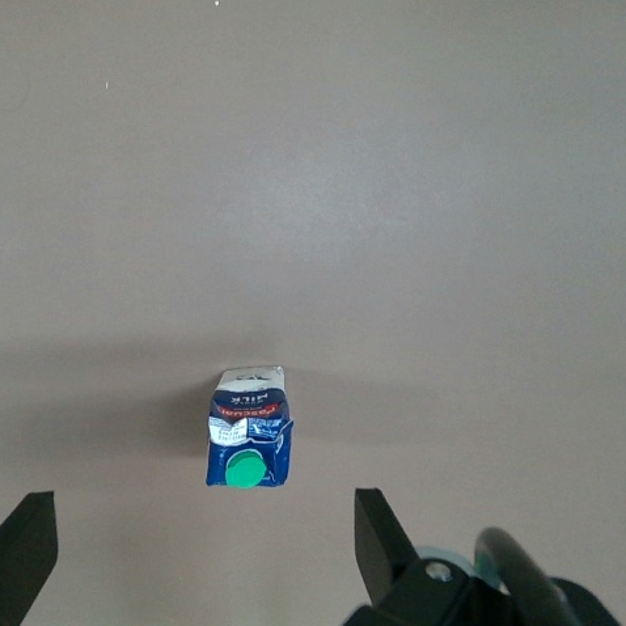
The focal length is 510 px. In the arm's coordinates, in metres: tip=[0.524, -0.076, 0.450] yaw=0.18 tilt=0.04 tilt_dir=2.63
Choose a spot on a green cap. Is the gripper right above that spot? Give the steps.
Green cap: pixel (245, 469)
Going straight down, the gripper lands at: (238, 330)
Error right in the picture ≈ 0.010 m
Error up in the picture ≈ -0.092 m
Picture right, in the arm's axes = (cos(yaw), sin(yaw)) = (cos(0.18), sin(0.18)) = (0.984, 0.179)
Picture up, in the arm's axes = (-sin(yaw), cos(yaw)) = (-0.179, 0.984)
Move = error right · picture right + error up · picture up = 0.010 · (0.984, 0.179) + (-0.092) · (-0.179, 0.984) = (0.026, -0.089) m
Goal = tip + move = (0.524, -0.076) + (0.026, -0.089) = (0.550, -0.165) m
Distance to move = √(0.026² + (-0.089)²) = 0.093 m
Lined up (within 0.02 m)? 0.093 ≥ 0.02, so no
